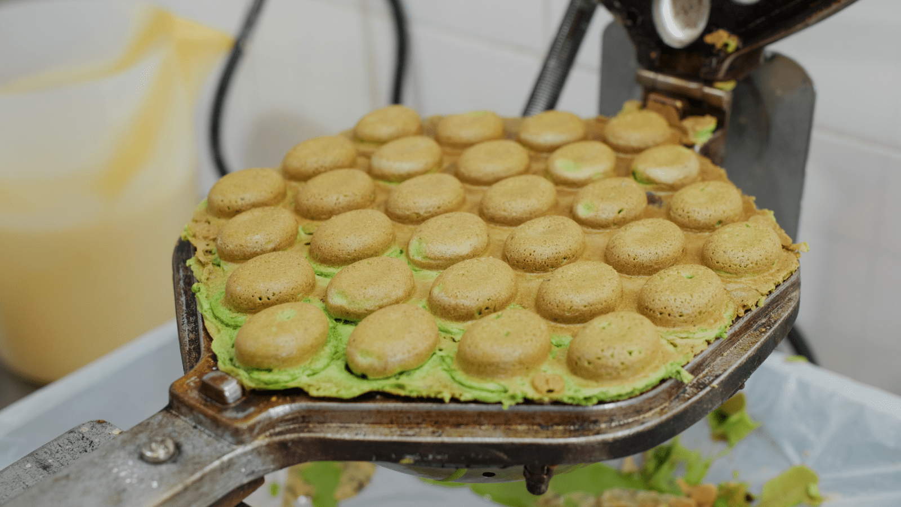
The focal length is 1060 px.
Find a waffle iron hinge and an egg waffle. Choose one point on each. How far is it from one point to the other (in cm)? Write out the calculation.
Waffle iron hinge: pixel (687, 105), depth ≈ 40.1 cm
Egg waffle: pixel (482, 260), depth ≈ 32.5 cm
Gap in the image plane ≈ 9.9 cm
Depth gap = 40.1 - 32.5 = 7.6 cm
Total distance = √(gap in the image plane² + depth gap²) = √(9.9² + 7.6²) = 12.5 cm
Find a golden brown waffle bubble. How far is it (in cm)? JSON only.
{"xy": [615, 347], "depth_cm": 28.4}
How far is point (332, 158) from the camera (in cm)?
39.5
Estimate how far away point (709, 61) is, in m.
0.379
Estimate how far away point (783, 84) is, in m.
0.384
